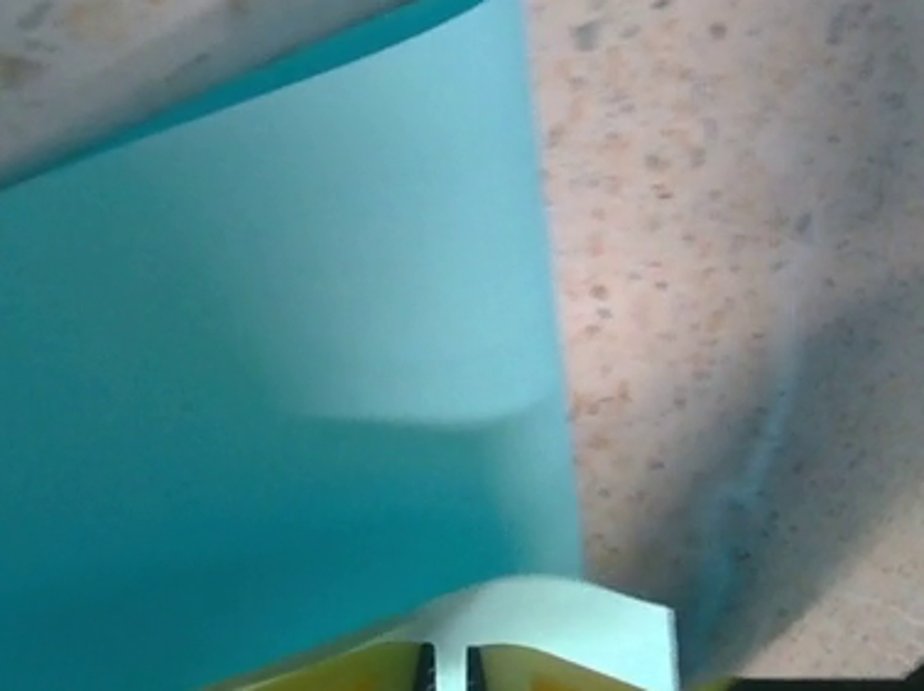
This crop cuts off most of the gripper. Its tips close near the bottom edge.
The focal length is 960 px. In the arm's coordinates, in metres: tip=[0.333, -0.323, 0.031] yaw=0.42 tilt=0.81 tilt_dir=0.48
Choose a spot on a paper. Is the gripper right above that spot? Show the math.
Paper: at (145, 437)
Spot straight below the gripper: (343, 608)
Offset right in the picture ~ -0.019 m
Offset up in the picture ~ 0.029 m
Picture right, in the arm's axes = (cos(yaw), sin(yaw)) = (cos(0.42), sin(0.42)) = (0.913, 0.408)
Picture up, in the arm's axes = (-sin(yaw), cos(yaw)) = (-0.408, 0.913)
Move = offset right * picture right + offset up * picture up = -0.019 * (0.913, 0.408) + 0.029 * (-0.408, 0.913) = (-0.029, 0.019) m
Target = tip + move = (0.333, -0.323) + (-0.029, 0.019) = (0.304, -0.304) m
Length of the move = sqrt((-0.029)**2 + 0.019**2) = 0.035 m
Lined up (within 0.02 m)? 0.035 >= 0.02, so no
